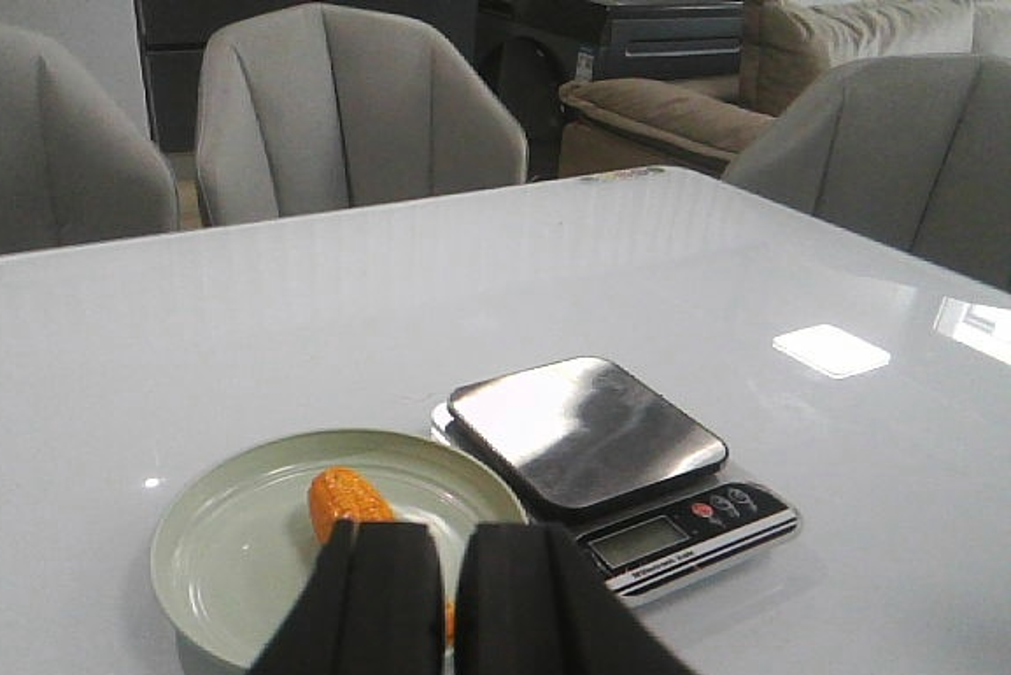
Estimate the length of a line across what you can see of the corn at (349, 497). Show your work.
Real span ≈ 3.8 cm
Edge pixels: (308, 511), (376, 489)
Span in the image = √((376 - 308)² + (511 - 489)²) = 71 px
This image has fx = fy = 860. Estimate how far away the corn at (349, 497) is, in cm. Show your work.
Depth = focal length · real span / span in the image = 860 · 3.8 / 71 = 46.0 cm
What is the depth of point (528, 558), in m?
0.106
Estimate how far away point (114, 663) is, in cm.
41.1
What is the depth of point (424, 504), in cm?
51.2
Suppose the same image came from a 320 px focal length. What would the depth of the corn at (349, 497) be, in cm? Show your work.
Depth = focal length · real span / span in the image = 320 · 3.8 / 71 = 17.1 cm
